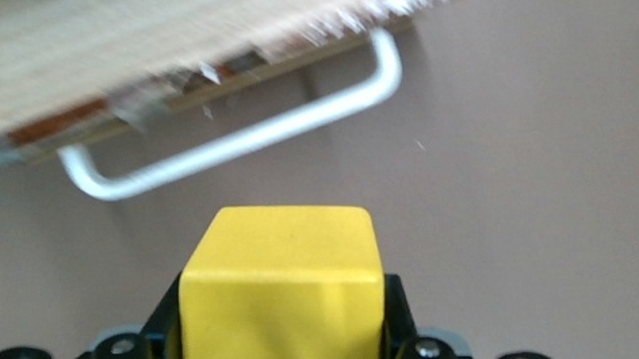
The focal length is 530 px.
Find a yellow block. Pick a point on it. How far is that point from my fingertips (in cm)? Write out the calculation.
Where the fingertips would meet: at (292, 302), depth ≈ 16.4 cm
Yellow block: at (283, 282), depth ≈ 13.1 cm
Forward = object depth − fingertip depth = 13.1 − 16.4 = -3.3 cm
Right of the fingertips ≈ 0.0 cm
Down from the fingertips ≈ -1.7 cm
Total distance = √(forward² + right² + down²) = √((-3.3)² + 0.0² + (-1.7)²) = 3.7 cm
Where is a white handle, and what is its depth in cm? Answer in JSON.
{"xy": [370, 92], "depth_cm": 25.8}
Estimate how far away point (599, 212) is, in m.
0.428
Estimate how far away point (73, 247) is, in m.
0.395
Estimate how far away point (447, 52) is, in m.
0.413
